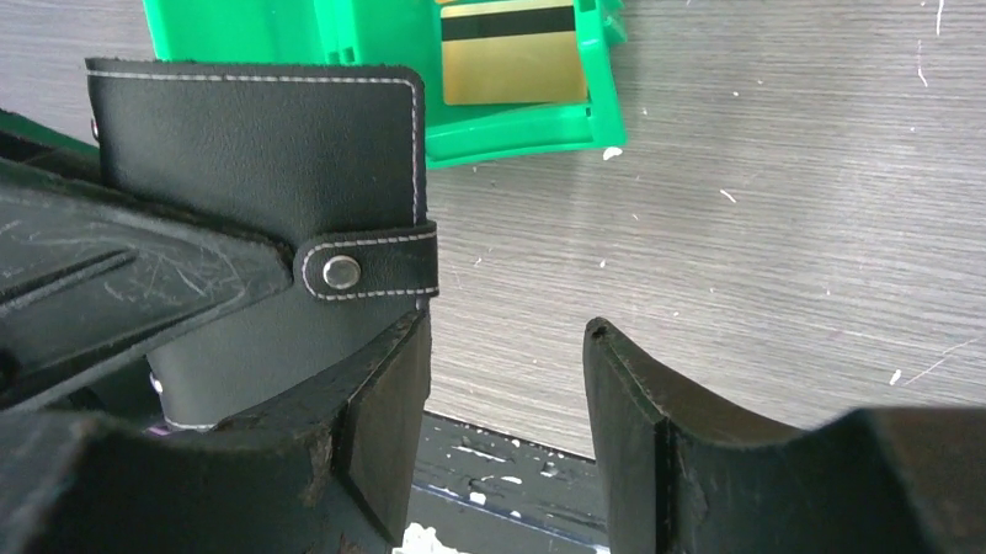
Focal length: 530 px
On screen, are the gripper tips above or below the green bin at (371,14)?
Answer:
Below.
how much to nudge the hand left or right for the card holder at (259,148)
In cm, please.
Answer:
6.0 centimetres left.
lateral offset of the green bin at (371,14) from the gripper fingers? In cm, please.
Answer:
6.5 centimetres left.
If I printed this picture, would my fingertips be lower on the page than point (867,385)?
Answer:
No.
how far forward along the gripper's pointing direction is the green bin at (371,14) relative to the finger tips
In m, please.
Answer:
Roughly 0.171 metres.
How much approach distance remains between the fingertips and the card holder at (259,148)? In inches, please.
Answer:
Roughly 1.0 inches.
